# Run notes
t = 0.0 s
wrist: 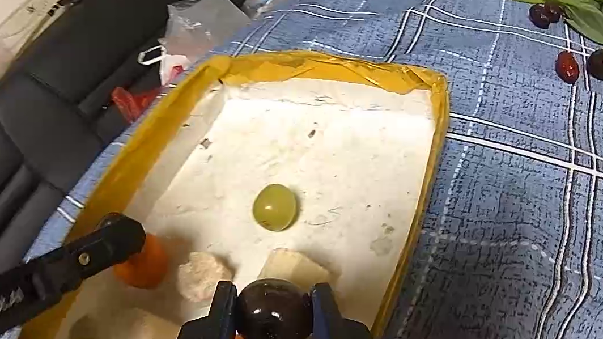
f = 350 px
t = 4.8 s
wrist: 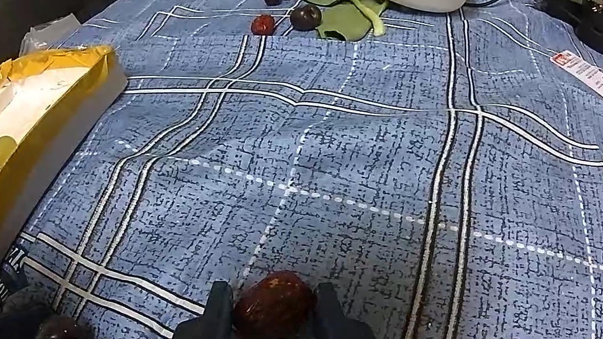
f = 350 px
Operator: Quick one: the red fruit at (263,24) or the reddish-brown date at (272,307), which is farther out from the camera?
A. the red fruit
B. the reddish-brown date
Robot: A.
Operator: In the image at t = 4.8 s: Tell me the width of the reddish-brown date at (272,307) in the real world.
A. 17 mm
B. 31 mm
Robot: B.
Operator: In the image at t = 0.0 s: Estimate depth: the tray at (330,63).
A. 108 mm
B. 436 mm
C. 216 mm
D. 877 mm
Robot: C.
